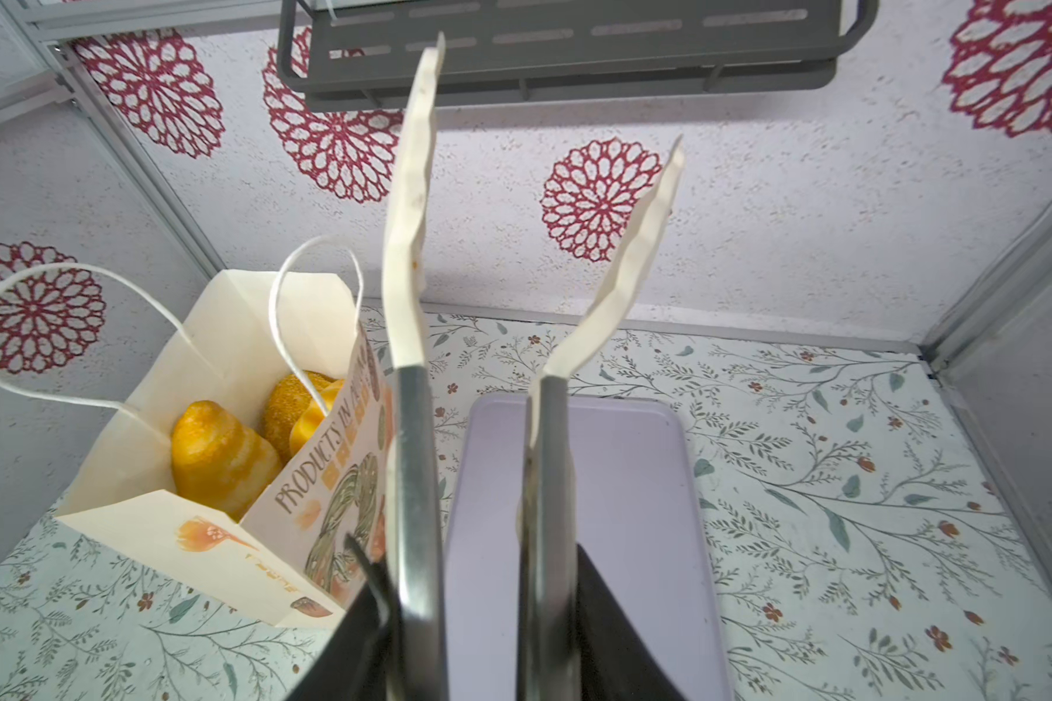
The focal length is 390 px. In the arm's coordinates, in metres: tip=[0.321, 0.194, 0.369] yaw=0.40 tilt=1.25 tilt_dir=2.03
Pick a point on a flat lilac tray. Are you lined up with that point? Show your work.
Flat lilac tray: at (614, 486)
Going straight down, the gripper lands at: (482, 566)
Offset right in the picture ≈ 0.095 m
Offset up in the picture ≈ 0.174 m
Picture right, in the arm's axes = (cos(yaw), sin(yaw)) = (cos(0.40), sin(0.40)) = (0.921, 0.389)
Picture up, in the arm's axes = (-sin(yaw), cos(yaw)) = (-0.389, 0.921)
Move = offset right * picture right + offset up * picture up = 0.095 * (0.921, 0.389) + 0.174 * (-0.389, 0.921) = (0.020, 0.197) m
Goal = tip + move = (0.321, 0.194) + (0.020, 0.197) = (0.341, 0.391) m
Distance to move = sqrt(0.020^2 + 0.197^2) = 0.198 m
Lined up (within 0.02 m)? 0.198 >= 0.02, so no
